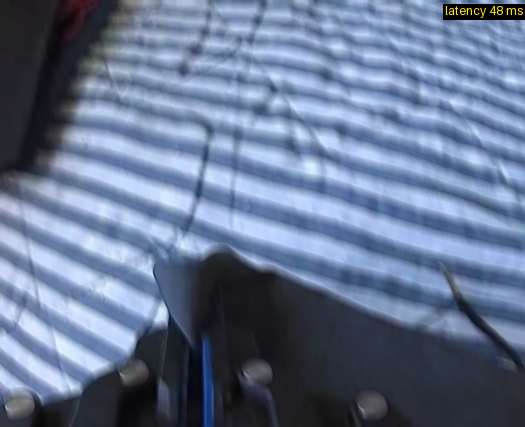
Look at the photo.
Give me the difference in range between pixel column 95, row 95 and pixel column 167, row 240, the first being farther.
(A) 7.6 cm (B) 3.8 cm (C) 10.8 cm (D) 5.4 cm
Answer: B
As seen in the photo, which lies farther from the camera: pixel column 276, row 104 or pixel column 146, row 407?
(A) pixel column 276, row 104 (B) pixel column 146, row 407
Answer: A
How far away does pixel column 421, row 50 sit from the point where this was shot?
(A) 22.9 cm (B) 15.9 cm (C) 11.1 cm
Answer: A
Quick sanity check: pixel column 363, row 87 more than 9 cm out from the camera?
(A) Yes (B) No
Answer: A
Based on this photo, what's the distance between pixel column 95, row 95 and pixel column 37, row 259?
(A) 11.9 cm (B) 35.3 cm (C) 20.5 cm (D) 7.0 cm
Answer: A
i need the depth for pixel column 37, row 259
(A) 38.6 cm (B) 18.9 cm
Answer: B
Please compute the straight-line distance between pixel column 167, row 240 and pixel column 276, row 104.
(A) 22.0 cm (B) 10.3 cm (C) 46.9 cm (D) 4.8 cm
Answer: B
